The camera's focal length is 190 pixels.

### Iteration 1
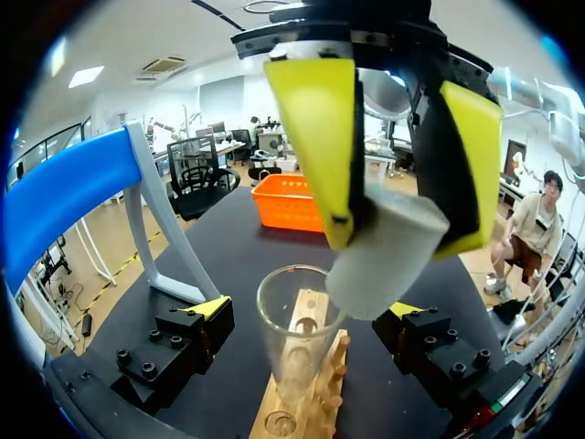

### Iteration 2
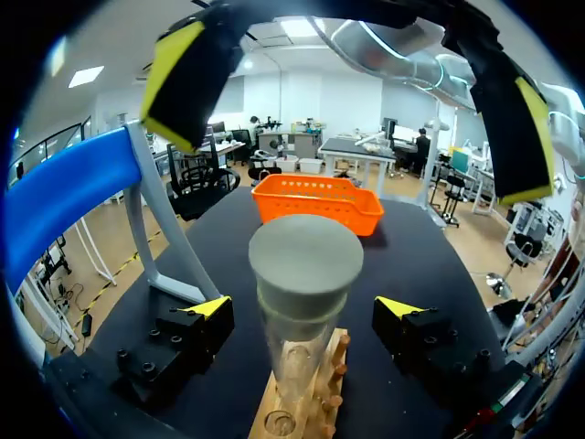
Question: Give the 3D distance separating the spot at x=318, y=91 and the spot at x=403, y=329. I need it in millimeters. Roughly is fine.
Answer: 5316 mm

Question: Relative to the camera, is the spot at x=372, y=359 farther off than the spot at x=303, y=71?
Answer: no

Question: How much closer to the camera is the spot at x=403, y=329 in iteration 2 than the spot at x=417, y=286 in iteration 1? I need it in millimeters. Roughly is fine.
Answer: 233 mm

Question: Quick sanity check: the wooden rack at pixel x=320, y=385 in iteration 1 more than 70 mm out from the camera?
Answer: yes

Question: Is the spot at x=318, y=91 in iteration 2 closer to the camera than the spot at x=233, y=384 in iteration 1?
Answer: no

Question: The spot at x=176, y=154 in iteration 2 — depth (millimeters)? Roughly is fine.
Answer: 1232 mm

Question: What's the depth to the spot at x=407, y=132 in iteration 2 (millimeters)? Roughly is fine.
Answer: 4029 mm

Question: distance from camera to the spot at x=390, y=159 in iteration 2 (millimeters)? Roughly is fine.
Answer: 1499 mm

